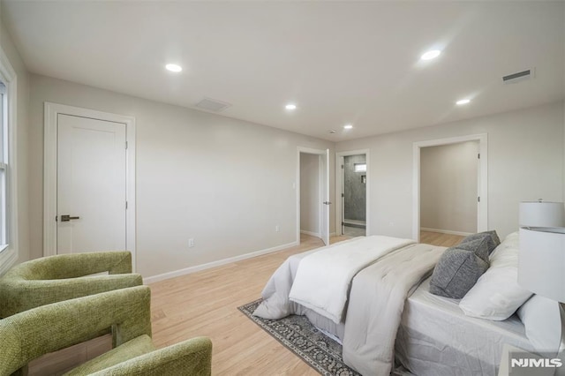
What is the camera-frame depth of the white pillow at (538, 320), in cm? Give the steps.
Opposite edges: (541, 296), (541, 351)
Real size across the view ≈ 26.4 cm
Apparent size = 351 − 296 = 55 px
Focal length ≈ 230 px
Depth = focal length × real size ÷ apparent size = 230 × 26.4 ÷ 55 = 110.4 cm
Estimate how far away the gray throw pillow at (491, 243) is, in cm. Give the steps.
Opposite edges: (460, 244), (498, 235)
Real size across the view ≈ 34.7 cm
Apparent size = √((498 − 460)² + (244 − 235)²) = 39 px
Depth = focal length × real size ÷ apparent size = 230 × 34.7 ÷ 39 = 204.6 cm
